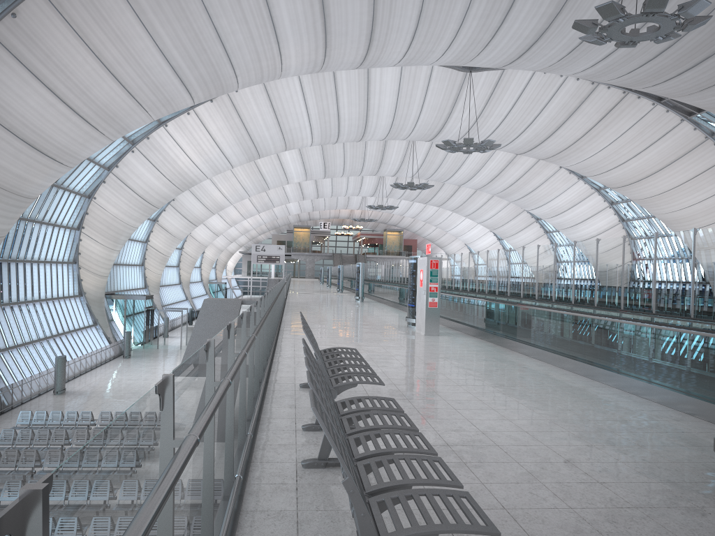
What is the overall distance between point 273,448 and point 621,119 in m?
43.0

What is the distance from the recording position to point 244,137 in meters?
41.8

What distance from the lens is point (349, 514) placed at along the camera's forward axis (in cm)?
357

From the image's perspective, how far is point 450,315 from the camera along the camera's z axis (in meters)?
16.9

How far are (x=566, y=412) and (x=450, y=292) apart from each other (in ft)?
51.2

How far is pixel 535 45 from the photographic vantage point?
28015mm

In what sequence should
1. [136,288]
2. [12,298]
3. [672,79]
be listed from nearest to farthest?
[672,79], [12,298], [136,288]

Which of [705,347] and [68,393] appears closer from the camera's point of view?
[705,347]

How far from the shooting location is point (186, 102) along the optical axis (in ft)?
91.9

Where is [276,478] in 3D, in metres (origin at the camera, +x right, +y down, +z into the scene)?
(-0.55, 1.41, 4.15)

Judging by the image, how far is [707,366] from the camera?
254 inches

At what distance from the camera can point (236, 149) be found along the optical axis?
4280 cm

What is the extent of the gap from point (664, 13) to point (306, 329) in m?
17.3

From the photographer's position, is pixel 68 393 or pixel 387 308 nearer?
pixel 387 308

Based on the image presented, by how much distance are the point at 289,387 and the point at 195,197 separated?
5422cm

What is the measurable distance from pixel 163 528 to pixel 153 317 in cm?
4849

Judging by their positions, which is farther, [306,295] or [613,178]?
[613,178]

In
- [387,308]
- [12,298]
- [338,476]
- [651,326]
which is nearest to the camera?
[338,476]

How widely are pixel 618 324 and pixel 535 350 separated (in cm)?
264

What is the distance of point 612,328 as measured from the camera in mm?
8413

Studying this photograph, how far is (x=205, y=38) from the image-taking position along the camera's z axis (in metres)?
23.6

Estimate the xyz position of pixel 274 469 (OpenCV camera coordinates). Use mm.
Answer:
(-584, 1411, 4337)

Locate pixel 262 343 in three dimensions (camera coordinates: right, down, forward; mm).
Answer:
(-1173, 924, 7621)
